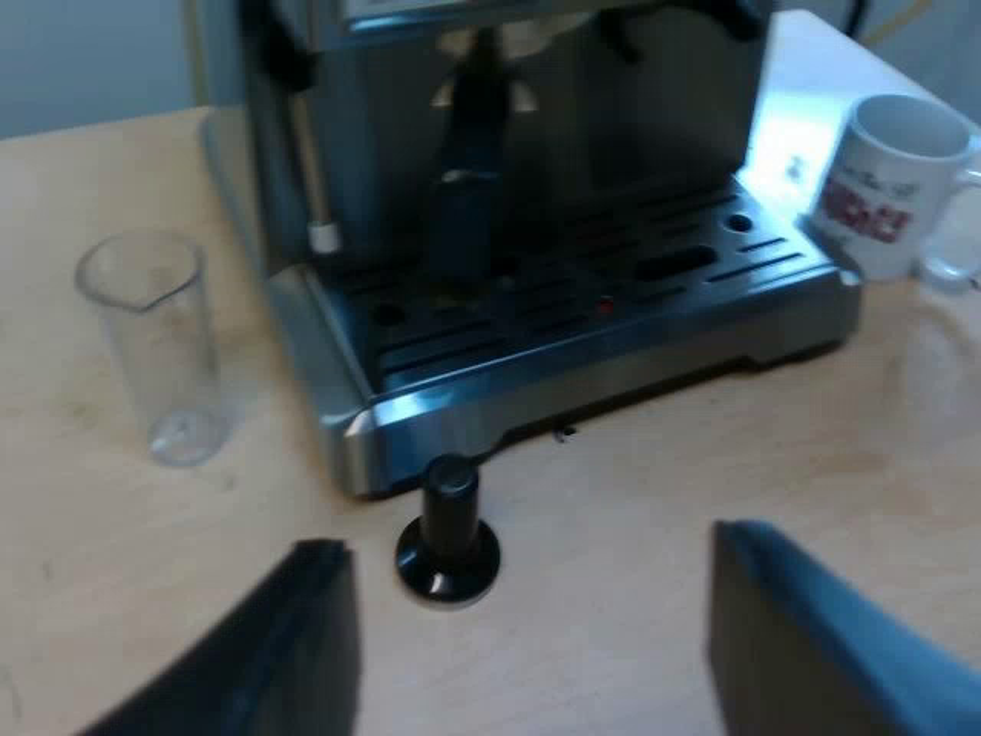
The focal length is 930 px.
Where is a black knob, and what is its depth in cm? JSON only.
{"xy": [448, 531], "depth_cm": 40.2}
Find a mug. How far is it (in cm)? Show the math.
Position in the image: (888, 184)
Edges: (890, 279), (900, 95)
Apparent span = √((900 − 890)² + (279 − 95)²) = 184 px
True span ≈ 11.7 cm
Distance = focal length × true span / apparent span = 930 × 11.7 / 184 = 59.1 cm
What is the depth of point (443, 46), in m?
0.391
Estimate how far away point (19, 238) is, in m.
0.590
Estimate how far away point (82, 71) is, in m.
1.031
